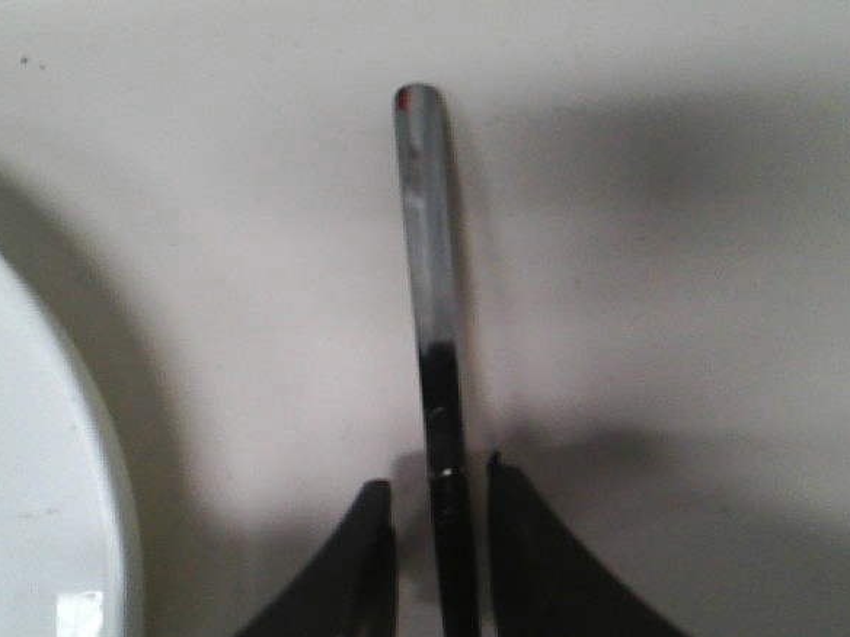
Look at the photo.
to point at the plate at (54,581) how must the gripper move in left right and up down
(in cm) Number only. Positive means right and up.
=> -7.1, -1.8
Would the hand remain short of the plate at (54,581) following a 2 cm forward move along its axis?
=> No.
